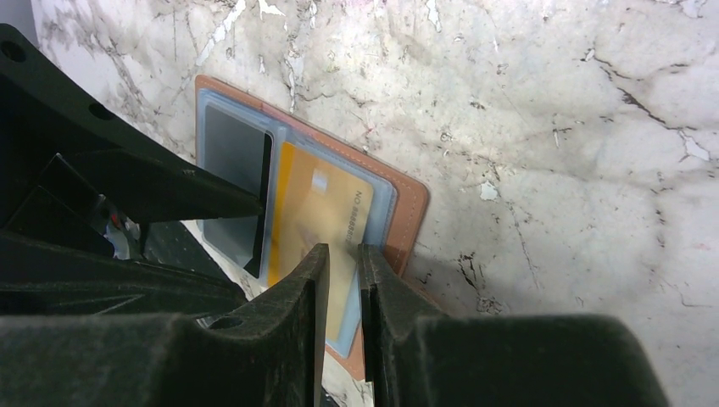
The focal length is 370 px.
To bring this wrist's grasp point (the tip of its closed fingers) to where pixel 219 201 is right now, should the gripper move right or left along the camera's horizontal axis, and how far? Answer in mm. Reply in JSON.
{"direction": "left", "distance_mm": 63}

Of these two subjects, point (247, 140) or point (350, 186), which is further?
point (247, 140)

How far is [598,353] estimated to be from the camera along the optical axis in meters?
0.03

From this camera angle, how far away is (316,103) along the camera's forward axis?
0.16m

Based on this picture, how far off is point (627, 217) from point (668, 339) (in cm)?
3.3

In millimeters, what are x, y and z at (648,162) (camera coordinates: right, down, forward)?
(70, -11, 88)

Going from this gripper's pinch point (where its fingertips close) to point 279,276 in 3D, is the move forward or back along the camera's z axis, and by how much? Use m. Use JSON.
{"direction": "forward", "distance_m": 0.048}

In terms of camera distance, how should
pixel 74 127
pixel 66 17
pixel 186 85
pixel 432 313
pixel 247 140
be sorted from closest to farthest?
pixel 432 313 → pixel 74 127 → pixel 247 140 → pixel 186 85 → pixel 66 17

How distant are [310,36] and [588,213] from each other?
123mm

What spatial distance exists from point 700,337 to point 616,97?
62 mm

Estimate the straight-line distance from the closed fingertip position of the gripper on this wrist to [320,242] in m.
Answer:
0.03

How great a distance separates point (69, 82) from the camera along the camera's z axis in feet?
0.49

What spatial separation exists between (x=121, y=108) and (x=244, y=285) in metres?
0.21

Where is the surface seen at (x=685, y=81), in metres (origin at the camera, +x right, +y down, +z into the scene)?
(0.072, -0.028, 0.081)

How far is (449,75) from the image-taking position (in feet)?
0.38

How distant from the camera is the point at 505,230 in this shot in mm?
116

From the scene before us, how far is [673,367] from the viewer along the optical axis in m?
0.10

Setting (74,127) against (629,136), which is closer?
(629,136)

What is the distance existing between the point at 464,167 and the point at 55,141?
0.16 metres

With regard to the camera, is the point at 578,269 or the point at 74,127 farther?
the point at 74,127

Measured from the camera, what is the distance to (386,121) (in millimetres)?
138

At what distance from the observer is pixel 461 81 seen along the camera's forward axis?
0.377 feet

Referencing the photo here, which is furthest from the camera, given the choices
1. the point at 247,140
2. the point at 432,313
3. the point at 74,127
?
the point at 247,140

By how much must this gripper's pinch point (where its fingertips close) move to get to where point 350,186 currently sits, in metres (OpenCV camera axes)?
(0.002, -0.027, 0.003)

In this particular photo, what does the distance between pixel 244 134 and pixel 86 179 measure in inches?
2.91

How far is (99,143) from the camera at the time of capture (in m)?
0.15

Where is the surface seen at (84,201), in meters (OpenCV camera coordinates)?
(-0.137, -0.002, 0.180)
